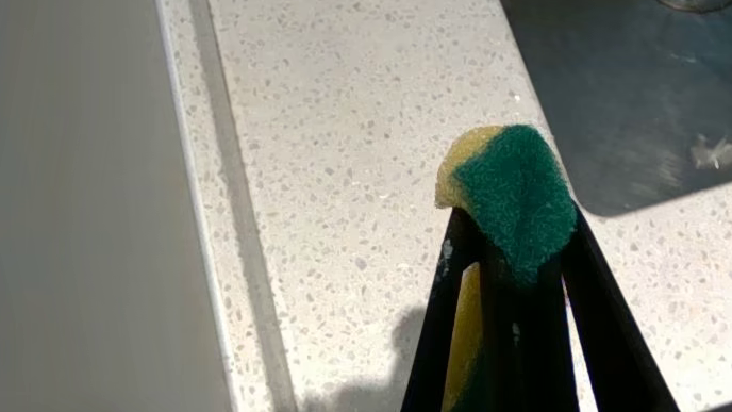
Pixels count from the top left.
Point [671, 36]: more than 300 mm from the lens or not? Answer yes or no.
Yes
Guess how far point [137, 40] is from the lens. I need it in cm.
About 31.1 cm
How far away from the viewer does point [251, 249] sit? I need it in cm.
About 33.5 cm
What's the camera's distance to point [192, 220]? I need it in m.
About 0.311 m
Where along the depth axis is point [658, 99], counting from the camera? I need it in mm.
About 606 mm
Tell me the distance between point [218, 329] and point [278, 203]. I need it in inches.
About 3.4 in
